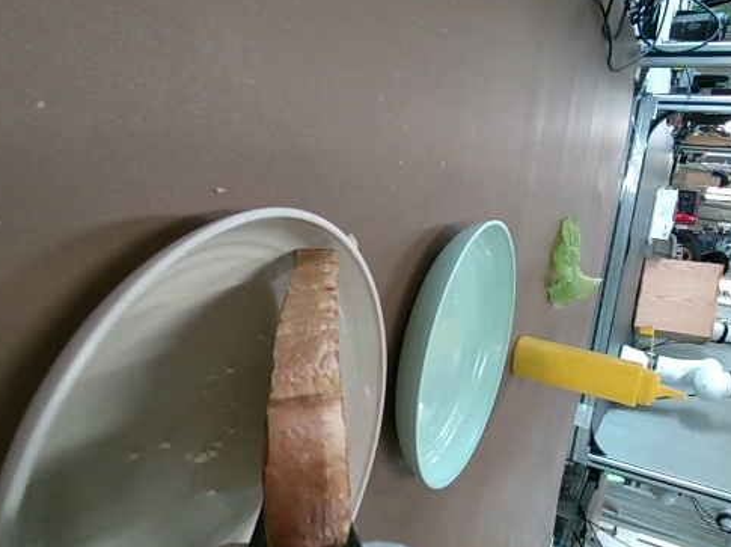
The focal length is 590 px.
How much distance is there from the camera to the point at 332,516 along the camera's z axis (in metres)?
0.119

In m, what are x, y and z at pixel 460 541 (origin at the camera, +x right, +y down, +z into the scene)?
(0.101, 0.287, 0.614)

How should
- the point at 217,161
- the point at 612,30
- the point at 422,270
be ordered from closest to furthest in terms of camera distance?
the point at 217,161 → the point at 422,270 → the point at 612,30

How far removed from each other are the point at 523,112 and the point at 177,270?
43.2 centimetres

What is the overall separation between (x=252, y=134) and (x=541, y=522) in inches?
47.85

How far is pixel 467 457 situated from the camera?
0.474 meters

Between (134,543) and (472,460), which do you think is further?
(472,460)

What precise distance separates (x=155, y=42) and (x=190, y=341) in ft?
0.315

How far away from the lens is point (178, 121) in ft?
0.612

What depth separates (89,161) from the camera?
16.1 cm

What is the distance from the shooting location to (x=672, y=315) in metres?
2.857

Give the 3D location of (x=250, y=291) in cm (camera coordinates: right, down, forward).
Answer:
(-4.4, 0.7, 22.5)

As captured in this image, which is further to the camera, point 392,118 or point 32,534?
point 392,118

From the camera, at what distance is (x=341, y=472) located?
12.2cm

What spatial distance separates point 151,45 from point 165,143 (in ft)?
0.093

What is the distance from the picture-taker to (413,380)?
36.6 cm

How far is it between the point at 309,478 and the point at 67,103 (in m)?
0.115

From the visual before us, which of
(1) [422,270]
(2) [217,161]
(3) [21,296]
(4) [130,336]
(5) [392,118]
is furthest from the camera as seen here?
(1) [422,270]

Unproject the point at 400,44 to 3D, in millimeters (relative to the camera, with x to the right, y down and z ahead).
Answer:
(18, -119, 310)

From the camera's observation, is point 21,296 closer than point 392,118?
Yes

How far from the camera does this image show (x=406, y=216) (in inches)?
13.89

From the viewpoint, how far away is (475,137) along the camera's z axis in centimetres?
43.8

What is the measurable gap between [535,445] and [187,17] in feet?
2.968
